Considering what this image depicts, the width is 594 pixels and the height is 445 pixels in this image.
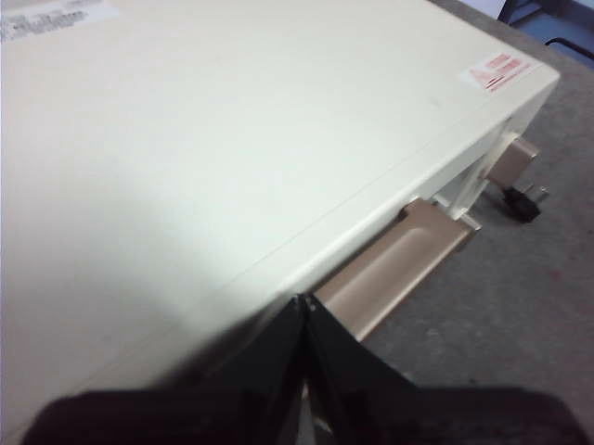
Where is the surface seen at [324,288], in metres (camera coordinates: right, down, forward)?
(0.008, 0.025, 0.156)

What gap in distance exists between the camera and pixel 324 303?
153 mm

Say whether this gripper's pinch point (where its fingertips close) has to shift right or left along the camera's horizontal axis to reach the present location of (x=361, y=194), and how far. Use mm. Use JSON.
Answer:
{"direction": "right", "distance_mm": 22}

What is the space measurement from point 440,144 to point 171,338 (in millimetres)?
144

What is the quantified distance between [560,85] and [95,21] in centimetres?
69.9

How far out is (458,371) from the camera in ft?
1.146

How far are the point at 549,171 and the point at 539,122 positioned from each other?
0.343ft

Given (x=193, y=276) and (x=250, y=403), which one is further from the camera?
(x=193, y=276)

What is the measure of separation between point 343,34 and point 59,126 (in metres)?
0.158

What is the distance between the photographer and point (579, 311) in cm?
40.2

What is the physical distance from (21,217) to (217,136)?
7.6 cm

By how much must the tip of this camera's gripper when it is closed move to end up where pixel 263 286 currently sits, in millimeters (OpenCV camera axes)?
(-14, -9, 14)

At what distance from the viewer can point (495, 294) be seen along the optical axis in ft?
1.321

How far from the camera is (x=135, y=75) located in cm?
19.4

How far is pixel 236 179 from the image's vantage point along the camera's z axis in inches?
6.45

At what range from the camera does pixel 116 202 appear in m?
0.149

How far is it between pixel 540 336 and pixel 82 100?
1.300ft

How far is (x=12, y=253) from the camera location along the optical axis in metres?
0.133

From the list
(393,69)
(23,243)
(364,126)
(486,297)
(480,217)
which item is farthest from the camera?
(480,217)

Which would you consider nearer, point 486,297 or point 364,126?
point 364,126

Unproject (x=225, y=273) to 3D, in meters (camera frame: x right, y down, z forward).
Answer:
(-0.026, 0.017, 0.138)

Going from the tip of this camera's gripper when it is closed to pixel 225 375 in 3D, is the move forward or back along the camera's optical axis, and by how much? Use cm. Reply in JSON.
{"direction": "back", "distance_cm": 4.0}

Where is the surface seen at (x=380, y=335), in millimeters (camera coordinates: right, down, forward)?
(66, 96, 361)

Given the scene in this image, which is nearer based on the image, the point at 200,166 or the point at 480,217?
the point at 200,166

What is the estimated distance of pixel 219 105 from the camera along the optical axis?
7.47 inches

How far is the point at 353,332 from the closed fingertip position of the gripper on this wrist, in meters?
0.031

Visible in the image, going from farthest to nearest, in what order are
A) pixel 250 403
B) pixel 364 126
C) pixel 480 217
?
1. pixel 480 217
2. pixel 364 126
3. pixel 250 403
